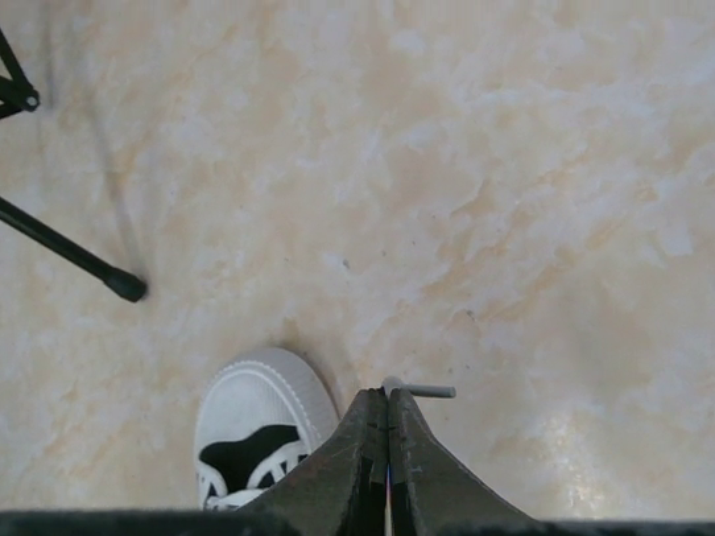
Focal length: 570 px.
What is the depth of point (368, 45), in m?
0.345
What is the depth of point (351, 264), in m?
0.341
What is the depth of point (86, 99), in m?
0.460
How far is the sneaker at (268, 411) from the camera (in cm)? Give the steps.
Physical size: about 8.7 cm
Endpoints: (196, 467), (315, 375)
Size in the image = sqrt((315 - 196)^2 + (467 - 375)^2) = 150 px
Distance = focal length * physical size / size in the image = 570 * 8.7 / 150 = 33.1 cm
